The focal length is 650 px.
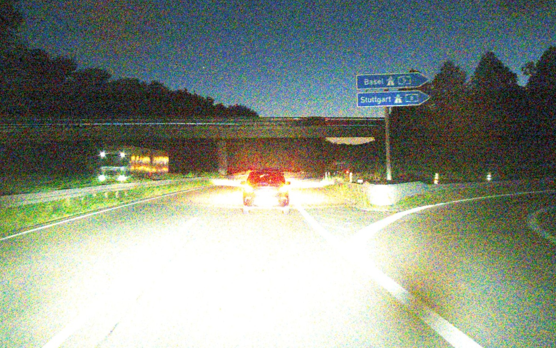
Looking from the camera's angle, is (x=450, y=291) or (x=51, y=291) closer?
(x=51, y=291)

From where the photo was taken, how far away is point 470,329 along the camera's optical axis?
6413mm

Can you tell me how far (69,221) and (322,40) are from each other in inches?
759

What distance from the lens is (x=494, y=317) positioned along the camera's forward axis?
277 inches

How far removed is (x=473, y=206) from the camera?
1133 inches

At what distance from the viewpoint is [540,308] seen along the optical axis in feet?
24.6

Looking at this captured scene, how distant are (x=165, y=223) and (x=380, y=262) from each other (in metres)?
8.26

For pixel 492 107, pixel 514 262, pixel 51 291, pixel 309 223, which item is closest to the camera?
pixel 51 291

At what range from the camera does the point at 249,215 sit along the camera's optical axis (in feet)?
70.1

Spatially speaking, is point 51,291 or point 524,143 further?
point 524,143

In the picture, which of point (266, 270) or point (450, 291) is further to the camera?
point (266, 270)

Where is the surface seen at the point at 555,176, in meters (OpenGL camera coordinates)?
(19.87, -0.15, -47.63)

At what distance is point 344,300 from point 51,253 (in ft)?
19.6

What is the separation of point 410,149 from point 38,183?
145 feet

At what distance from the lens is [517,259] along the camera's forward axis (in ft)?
38.8

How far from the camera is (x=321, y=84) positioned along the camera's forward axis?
33.9 m

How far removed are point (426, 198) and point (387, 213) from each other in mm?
7323

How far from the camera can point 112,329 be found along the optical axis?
6.03 metres

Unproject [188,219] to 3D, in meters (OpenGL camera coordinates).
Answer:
(-2.68, -1.30, -19.56)

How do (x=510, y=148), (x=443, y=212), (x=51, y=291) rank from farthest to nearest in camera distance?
(x=510, y=148) > (x=443, y=212) > (x=51, y=291)

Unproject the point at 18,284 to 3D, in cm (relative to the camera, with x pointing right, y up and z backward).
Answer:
(-334, -136, -829)

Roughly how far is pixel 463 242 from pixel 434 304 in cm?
755

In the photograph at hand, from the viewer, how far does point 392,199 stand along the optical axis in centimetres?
2697
